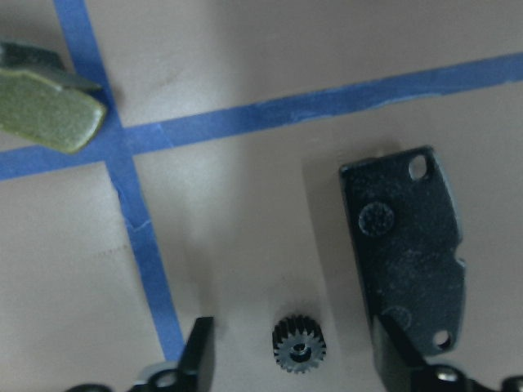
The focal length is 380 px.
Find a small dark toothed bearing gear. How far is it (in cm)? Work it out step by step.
Pixel: (298, 343)
Opposite edges: (297, 316), (301, 372)
Size in the image = √((301 − 297)² + (372 − 316)²) = 56 px
Actual size ≈ 2.2 cm
Distance = focal length × actual size ÷ size in the image = 380 × 2.2 ÷ 56 = 14.9 cm
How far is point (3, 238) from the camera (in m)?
0.144
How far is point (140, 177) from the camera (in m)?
0.141
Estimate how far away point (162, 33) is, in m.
0.128
